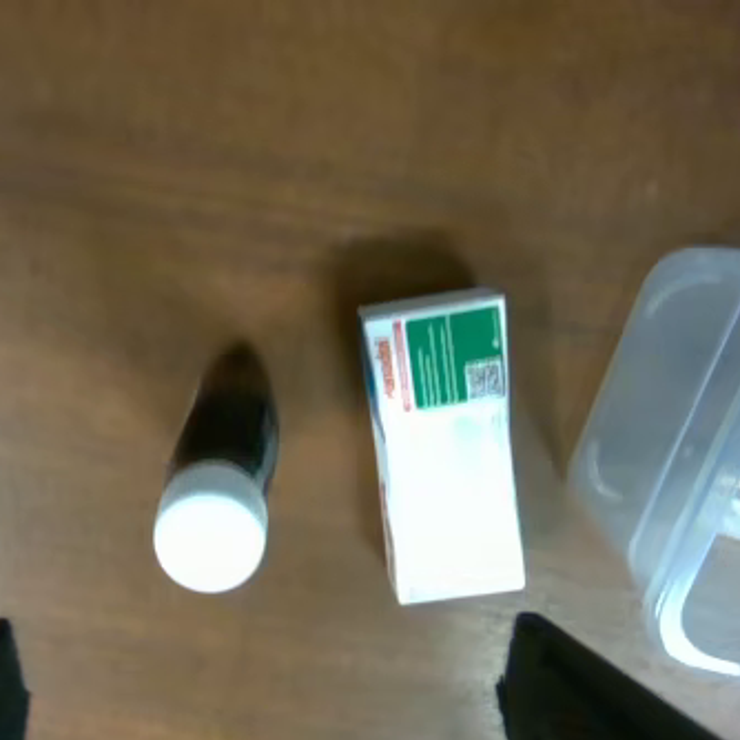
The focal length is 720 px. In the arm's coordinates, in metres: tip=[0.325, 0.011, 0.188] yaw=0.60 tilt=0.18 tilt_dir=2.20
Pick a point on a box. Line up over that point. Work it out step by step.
Box: pixel (433, 335)
Spot straight below the gripper: (272, 349)
Offset right in the image ~ 0.058 m
Offset up in the image ~ 0.012 m
Image right, in the arm's axes = (cos(yaw), sin(yaw)) = (cos(0.60), sin(0.60)) = (0.825, 0.565)
Image up, in the arm's axes = (-sin(yaw), cos(yaw)) = (-0.565, 0.825)
Move = offset right * image right + offset up * image up = 0.058 * (0.825, 0.565) + 0.012 * (-0.565, 0.825) = (0.041, 0.043) m
Goal = tip + move = (0.325, 0.011) + (0.041, 0.043) = (0.366, 0.054) m
Length of the move = sqrt(0.041**2 + 0.043**2) = 0.059 m
Lined up to begin with (within 0.02 m)? 0.059 >= 0.02, so no
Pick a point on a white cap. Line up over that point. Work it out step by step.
White cap: pixel (211, 519)
Spot straight below the gripper: (272, 349)
Offset right in the image ~ -0.015 m
Offset up in the image ~ -0.022 m
Image right, in the arm's axes = (cos(yaw), sin(yaw)) = (cos(0.60), sin(0.60)) = (0.825, 0.565)
Image up, in the arm's axes = (-sin(yaw), cos(yaw)) = (-0.565, 0.825)
Move = offset right * image right + offset up * image up = -0.015 * (0.825, 0.565) + (-0.022) * (-0.565, 0.825) = (0.000, -0.027) m
Goal = tip + move = (0.325, 0.011) + (0.000, -0.027) = (0.325, -0.016) m
Length of the move = sqrt(0.000**2 + (-0.027)**2) = 0.027 m
Lined up to begin with (within 0.02 m)? 0.027 >= 0.02, so no
